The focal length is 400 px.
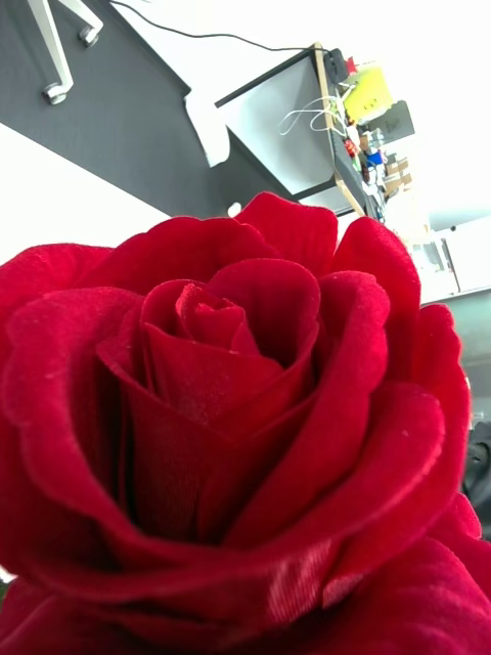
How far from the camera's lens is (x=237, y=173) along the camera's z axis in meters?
2.50

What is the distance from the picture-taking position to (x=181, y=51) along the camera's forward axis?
1.92 m

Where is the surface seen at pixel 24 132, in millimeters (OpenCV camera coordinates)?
(-697, -621, 1261)

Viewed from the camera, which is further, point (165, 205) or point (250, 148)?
point (250, 148)

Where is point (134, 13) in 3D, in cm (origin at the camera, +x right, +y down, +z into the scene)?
(-48.2, -139.1, 175.5)

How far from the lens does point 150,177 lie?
1.77 metres

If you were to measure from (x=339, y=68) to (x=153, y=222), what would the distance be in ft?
6.13

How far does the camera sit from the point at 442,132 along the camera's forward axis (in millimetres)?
2499

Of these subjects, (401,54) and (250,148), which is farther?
(250,148)

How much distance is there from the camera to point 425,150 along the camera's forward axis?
265.8 cm

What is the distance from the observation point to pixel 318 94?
7.165 feet

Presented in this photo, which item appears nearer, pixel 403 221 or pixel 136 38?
pixel 136 38

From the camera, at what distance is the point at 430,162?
2.76 m

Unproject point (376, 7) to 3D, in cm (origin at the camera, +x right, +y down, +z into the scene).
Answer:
(59.0, -141.8, 175.4)

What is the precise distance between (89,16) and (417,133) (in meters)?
1.96

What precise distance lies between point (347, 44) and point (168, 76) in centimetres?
89.3

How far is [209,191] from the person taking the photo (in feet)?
7.12

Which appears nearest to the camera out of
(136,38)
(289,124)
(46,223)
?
(46,223)

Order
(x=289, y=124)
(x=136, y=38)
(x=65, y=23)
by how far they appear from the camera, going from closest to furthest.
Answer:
(x=65, y=23)
(x=136, y=38)
(x=289, y=124)

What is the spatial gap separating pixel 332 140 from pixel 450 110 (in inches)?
43.13

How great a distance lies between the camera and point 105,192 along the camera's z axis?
0.49 metres

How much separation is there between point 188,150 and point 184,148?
0.103ft

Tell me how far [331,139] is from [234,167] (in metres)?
0.86
